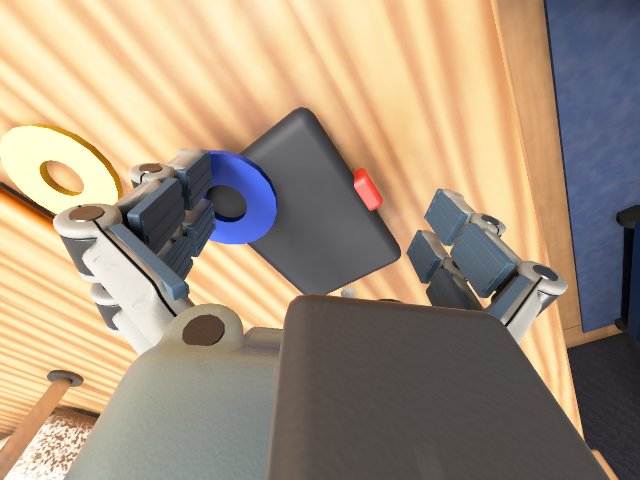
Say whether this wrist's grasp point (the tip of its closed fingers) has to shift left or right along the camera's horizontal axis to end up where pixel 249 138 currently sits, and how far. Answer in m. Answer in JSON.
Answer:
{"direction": "left", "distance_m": 0.047}

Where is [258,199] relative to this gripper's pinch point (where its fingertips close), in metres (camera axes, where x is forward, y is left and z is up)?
(0.006, 0.038, 0.006)

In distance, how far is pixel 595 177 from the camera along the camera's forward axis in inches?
39.43

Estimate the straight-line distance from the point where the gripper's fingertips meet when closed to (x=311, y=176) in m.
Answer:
0.021

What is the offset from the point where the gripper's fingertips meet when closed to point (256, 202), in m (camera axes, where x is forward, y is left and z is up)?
(0.007, 0.039, 0.005)

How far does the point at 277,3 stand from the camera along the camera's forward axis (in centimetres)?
12.9

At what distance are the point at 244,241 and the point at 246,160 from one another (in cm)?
5.5

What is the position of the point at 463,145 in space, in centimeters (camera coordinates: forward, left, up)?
(17.4, -9.7, 6.4)

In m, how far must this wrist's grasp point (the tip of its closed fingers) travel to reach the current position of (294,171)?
0.027

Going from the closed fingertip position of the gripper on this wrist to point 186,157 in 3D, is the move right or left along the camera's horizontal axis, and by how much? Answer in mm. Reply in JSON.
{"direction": "left", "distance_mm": 60}

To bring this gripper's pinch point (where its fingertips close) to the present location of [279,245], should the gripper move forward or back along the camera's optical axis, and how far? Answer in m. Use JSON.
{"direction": "forward", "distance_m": 0.035}

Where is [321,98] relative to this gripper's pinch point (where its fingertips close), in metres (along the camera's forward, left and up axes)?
(0.007, 0.000, 0.067)

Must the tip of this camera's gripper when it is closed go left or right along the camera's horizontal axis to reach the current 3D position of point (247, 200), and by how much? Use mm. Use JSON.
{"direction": "left", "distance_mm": 45}

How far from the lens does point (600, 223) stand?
1134 millimetres

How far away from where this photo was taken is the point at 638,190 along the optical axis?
104.0cm

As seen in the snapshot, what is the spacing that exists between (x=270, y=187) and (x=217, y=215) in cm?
4.2

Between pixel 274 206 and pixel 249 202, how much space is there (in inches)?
0.59

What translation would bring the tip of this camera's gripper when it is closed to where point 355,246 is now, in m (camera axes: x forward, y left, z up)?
(0.037, -0.024, -0.023)

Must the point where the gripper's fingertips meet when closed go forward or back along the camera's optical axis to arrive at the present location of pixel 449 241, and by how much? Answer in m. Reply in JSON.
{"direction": "back", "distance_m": 0.019}

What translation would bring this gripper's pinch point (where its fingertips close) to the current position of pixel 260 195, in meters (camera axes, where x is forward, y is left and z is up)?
(0.005, 0.036, 0.008)
